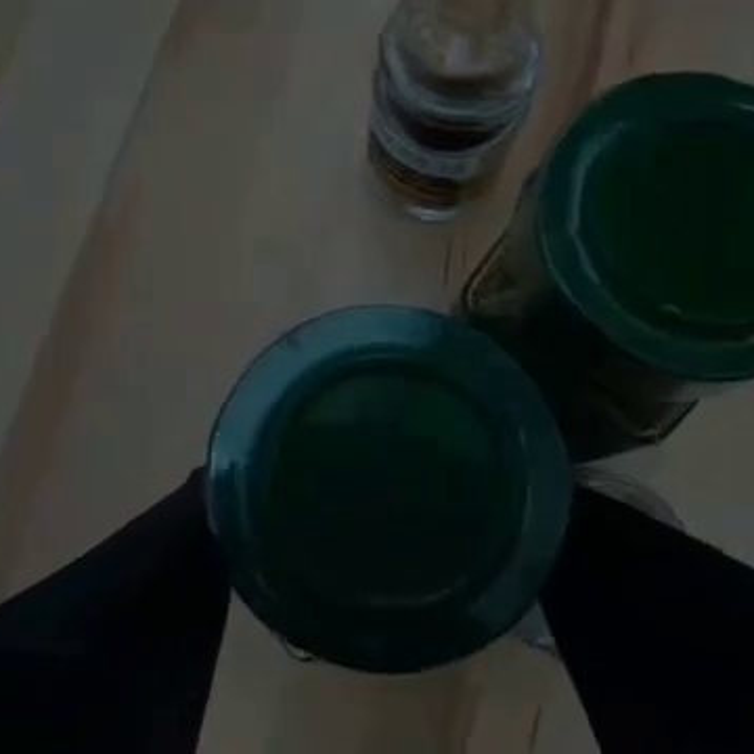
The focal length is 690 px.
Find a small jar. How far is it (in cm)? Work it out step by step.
Pixel: (457, 95)
Opposite edges: (373, 101), (529, 115)
Apparent span = √((529 - 373)² + (115 - 101)²) = 157 px
Real span ≈ 3.9 cm
Depth = focal length · real span / apparent span = 690 · 3.9 / 157 = 17.1 cm
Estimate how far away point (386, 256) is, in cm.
20.3
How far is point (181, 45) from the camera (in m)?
0.221
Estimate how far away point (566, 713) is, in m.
0.175
